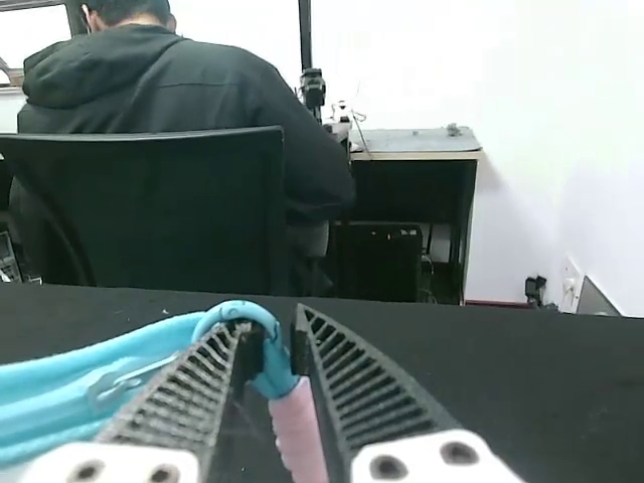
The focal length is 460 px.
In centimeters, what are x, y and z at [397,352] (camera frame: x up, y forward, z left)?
(-9.5, 37.8, -6.8)

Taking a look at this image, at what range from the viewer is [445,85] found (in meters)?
1.388

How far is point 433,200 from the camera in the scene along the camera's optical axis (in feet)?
4.684

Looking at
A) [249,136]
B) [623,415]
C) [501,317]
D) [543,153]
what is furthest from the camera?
[543,153]

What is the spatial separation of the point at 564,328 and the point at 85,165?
62.0cm

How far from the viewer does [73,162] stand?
0.644 m

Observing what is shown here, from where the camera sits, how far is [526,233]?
143.3 cm

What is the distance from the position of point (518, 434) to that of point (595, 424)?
0.164ft

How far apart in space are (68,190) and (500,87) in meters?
1.171

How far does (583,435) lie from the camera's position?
28.7 centimetres

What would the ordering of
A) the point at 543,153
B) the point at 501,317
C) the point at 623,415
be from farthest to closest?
the point at 543,153
the point at 501,317
the point at 623,415

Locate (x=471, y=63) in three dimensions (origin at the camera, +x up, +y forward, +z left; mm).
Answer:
(508, 1342, -454)

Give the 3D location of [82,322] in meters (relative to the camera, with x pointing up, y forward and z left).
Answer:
(-0.087, 0.467, 0.239)

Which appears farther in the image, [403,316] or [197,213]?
[197,213]

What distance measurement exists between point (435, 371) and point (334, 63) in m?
1.245

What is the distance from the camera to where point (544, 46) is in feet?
4.075

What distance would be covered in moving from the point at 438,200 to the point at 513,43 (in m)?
0.481

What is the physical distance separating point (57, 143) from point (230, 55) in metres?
0.280

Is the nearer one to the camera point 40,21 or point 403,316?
point 403,316

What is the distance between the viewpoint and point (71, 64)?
686 mm

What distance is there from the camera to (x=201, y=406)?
87 millimetres

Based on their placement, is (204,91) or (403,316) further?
(204,91)

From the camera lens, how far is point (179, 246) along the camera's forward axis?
0.717m
